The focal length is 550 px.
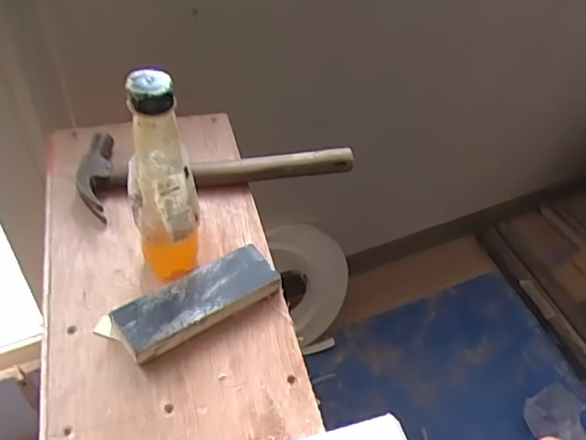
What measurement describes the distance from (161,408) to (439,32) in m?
1.00

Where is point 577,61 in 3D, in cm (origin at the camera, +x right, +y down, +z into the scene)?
(74.8, -41.7, 144.9)

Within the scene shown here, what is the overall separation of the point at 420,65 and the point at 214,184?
0.81 meters

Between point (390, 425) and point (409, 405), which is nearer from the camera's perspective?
point (390, 425)

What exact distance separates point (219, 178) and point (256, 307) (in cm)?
16.0

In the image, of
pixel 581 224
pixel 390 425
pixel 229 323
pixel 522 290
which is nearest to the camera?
pixel 390 425

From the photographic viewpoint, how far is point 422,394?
1.29 m

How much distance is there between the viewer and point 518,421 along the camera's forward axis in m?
1.29

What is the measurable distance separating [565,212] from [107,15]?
1666mm

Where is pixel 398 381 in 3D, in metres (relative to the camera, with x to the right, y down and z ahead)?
(0.249, 0.379, 1.295)

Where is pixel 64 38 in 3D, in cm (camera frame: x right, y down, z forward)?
(-28.6, -22.7, 68.8)

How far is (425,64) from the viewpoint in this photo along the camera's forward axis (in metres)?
1.25

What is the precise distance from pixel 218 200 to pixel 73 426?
0.26 metres

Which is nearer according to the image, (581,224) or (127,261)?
(127,261)

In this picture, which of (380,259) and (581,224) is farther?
(581,224)

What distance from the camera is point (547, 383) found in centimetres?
137.9

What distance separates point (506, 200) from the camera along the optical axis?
1.71 m

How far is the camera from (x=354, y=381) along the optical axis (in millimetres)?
1291

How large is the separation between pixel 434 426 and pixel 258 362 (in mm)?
943

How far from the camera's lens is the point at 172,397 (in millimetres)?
422

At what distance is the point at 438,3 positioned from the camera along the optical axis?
45.37 inches

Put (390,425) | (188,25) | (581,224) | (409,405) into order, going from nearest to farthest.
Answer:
(390,425), (188,25), (409,405), (581,224)

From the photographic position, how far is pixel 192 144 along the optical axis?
2.129 ft
